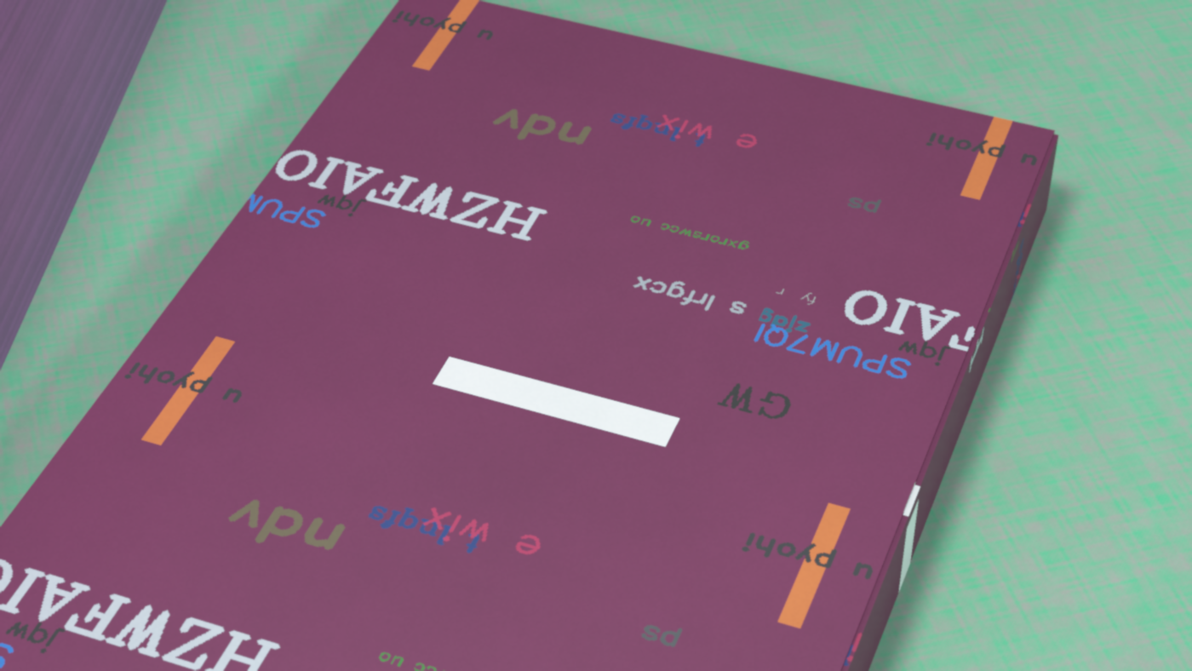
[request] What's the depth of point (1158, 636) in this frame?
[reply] 18.4 inches
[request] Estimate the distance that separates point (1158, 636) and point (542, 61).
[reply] 7.5 inches
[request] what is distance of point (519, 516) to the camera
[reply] 18.1 inches
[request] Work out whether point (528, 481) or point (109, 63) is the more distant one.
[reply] point (109, 63)
